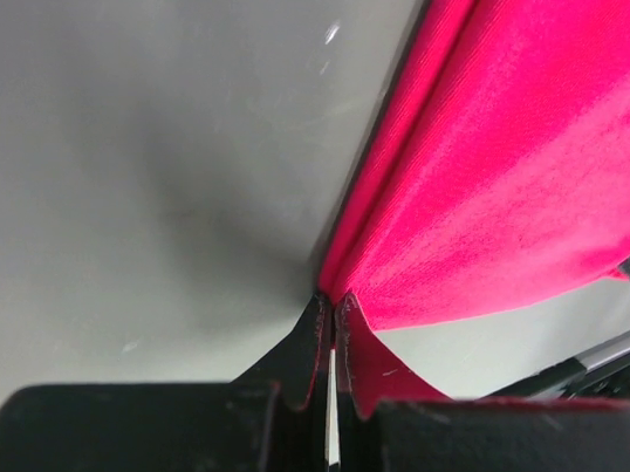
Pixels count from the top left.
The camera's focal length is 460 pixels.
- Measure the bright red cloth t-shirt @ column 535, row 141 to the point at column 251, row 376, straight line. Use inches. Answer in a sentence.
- The straight-line distance between the bright red cloth t-shirt @ column 535, row 141 and the point at column 251, row 376 is 4.5 inches.
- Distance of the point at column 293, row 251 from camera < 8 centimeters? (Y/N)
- N
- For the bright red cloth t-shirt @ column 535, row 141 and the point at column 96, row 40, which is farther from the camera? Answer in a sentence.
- As for the bright red cloth t-shirt @ column 535, row 141 and the point at column 96, row 40, the farther away is the bright red cloth t-shirt @ column 535, row 141.
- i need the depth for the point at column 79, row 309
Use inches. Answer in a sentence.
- The depth of the point at column 79, row 309 is 4.3 inches.
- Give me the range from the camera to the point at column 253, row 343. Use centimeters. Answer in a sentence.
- From the lens, the point at column 253, row 343 is about 14.9 centimeters away.
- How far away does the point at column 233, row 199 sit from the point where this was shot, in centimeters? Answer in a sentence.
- The point at column 233, row 199 is at a depth of 11.0 centimeters.
